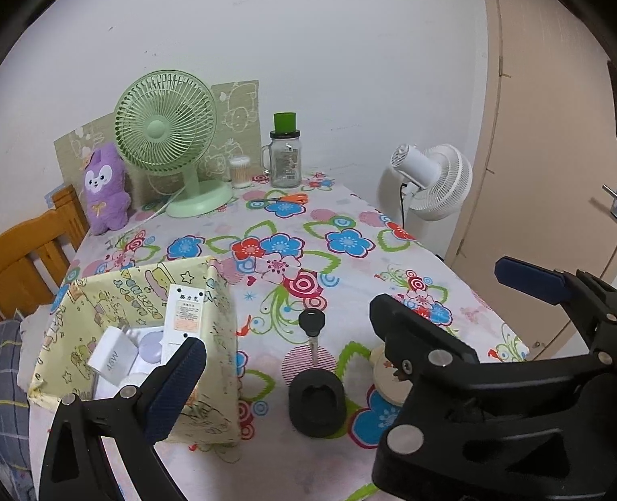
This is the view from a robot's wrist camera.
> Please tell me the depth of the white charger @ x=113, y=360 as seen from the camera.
Depth: 179 millimeters.
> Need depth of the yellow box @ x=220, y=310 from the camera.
I'd estimate 195 millimeters.
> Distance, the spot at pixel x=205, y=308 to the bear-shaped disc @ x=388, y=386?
Somewhere around 185 millimeters.
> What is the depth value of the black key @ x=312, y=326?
It's 275 millimeters away.
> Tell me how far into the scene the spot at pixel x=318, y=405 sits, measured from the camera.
Roughly 195 millimeters.
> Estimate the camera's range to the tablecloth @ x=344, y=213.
Roughly 498 millimeters from the viewpoint.
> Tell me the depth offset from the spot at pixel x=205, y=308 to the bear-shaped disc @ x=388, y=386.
The gap is 31 millimeters.
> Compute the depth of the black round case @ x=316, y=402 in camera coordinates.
Roughly 196 millimeters.
